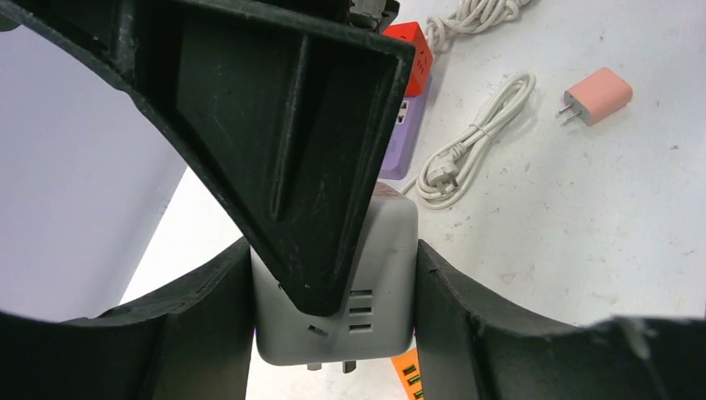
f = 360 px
<question>Looking at this frame, how far are the fingertips from the purple power strip, in cm? Number only.</question>
<answer>31</answer>
<question>Should you shift left or right to be lined up with the adapter at x=601, y=93?</question>
<answer>right</answer>
<question>Along the gripper's pointing direction, how far is the fingertip plane from the adapter at x=601, y=93, in cm? Number only.</question>
<answer>23</answer>
